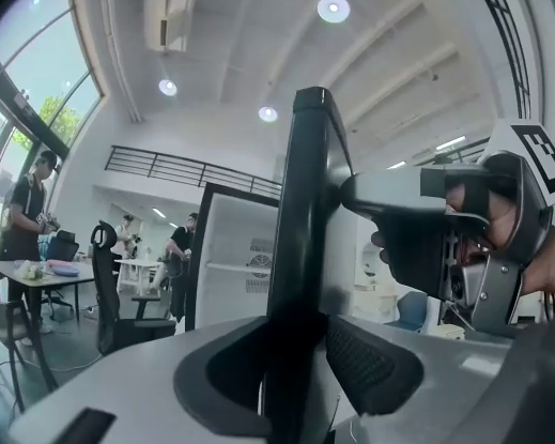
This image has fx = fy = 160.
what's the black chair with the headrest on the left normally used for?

it's for sitting on, usually while working at a desk.

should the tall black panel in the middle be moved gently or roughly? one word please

gently

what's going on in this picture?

a gripper is around the edge of a tall black panel in a bright, high-ceilinged room, with a hand in a gripper-like device on the right and a few people standing in the background.

I'd like to know how much farther the spot at x=246, y=119 is than the point at x=308, y=228 from where the camera is.

491.8 centimeters

